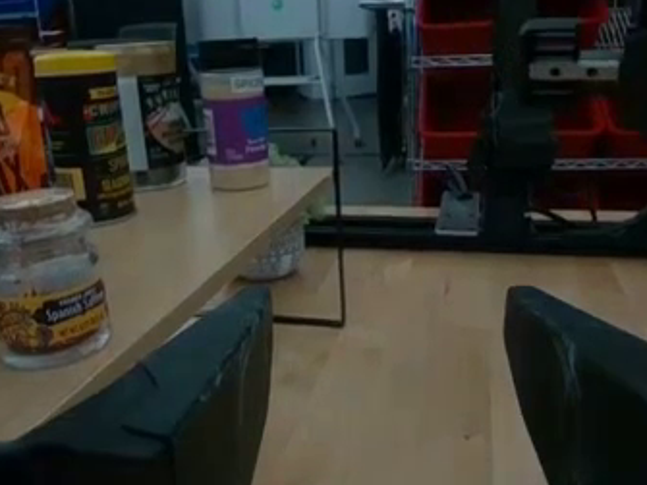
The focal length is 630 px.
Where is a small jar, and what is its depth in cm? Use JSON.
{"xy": [41, 271], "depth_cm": 21.4}
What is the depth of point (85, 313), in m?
0.23
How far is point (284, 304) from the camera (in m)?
0.60
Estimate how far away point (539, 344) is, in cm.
9.2
